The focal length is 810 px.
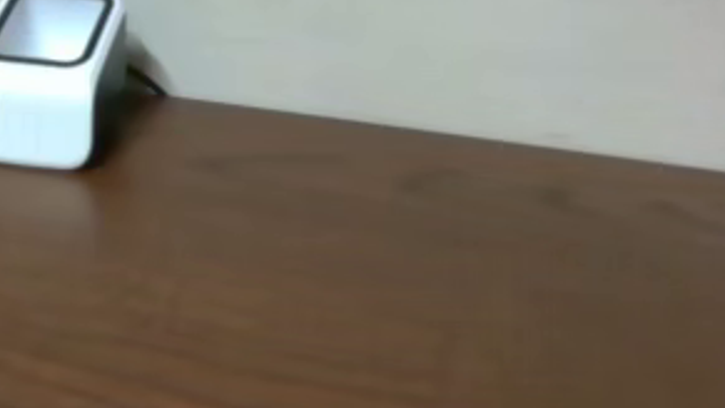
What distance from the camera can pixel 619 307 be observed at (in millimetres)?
443

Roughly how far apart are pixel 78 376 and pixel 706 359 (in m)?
0.30

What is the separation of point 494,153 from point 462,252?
14.5 centimetres

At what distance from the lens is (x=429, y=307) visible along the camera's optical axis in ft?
1.39

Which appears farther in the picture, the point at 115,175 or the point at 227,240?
the point at 115,175

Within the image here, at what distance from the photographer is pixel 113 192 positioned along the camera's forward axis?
48.0cm

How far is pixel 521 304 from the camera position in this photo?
43.3cm

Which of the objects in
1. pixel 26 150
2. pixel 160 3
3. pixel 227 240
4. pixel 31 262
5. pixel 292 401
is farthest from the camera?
pixel 160 3

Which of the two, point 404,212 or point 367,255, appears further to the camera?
point 404,212

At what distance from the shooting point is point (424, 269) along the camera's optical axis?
45.0 cm

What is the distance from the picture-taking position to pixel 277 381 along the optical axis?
357mm

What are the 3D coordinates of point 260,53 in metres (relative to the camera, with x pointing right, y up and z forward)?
(-0.077, 0.112, 0.598)

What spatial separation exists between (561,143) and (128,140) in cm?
31.2

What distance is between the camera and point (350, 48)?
0.59 m

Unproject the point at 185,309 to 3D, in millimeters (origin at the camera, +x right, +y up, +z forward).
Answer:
(-88, -52, 392)

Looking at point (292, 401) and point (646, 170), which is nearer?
point (292, 401)

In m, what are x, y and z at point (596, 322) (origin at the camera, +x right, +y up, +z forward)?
(0.117, -0.061, 0.429)

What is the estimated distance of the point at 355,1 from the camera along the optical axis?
57.6 centimetres

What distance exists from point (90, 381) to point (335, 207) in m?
0.20

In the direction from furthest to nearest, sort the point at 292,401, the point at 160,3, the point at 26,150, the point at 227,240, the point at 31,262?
the point at 160,3 → the point at 26,150 → the point at 227,240 → the point at 31,262 → the point at 292,401

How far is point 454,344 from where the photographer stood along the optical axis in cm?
39.8

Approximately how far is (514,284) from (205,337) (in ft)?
0.57

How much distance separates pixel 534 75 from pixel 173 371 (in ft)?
1.16
